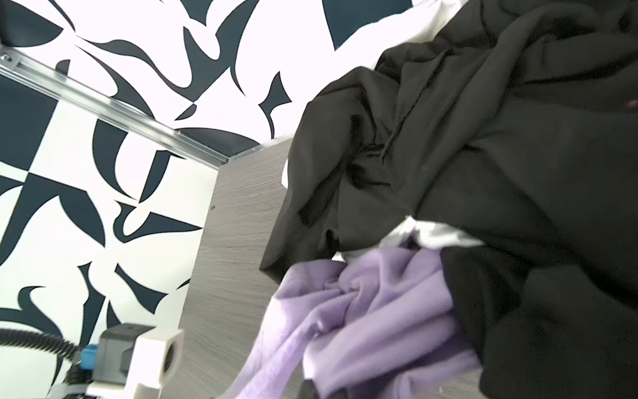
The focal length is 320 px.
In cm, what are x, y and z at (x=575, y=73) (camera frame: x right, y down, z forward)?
(12.7, -5.8, 16.0)

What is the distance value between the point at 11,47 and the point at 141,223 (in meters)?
0.325

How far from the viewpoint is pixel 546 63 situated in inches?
6.50

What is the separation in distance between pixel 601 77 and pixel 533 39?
0.120ft

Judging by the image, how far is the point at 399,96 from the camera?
0.215 m

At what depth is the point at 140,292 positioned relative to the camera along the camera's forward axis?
2.077ft

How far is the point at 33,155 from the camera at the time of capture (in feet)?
1.813

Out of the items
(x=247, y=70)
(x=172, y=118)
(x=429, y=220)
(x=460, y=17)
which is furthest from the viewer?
(x=172, y=118)

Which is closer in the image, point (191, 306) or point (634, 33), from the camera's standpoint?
point (634, 33)

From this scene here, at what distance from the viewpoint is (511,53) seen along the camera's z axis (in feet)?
0.535

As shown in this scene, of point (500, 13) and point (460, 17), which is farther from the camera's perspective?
point (460, 17)

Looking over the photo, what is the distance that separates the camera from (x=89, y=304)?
57.9 cm

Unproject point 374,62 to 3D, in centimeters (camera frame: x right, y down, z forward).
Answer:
(4.5, -10.4, 26.7)

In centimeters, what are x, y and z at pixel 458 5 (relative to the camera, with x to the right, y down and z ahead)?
(10.4, -13.5, 24.5)

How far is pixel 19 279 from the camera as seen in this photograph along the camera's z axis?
524 millimetres

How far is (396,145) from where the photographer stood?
7.60 inches

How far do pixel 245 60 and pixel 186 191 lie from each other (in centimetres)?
36.6

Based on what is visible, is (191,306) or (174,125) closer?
(191,306)

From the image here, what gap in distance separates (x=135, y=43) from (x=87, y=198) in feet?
0.973

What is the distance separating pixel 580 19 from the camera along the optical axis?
0.169 metres

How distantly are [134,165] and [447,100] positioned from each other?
643mm

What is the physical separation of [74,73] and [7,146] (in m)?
0.152

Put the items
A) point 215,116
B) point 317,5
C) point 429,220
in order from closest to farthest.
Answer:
1. point 429,220
2. point 317,5
3. point 215,116
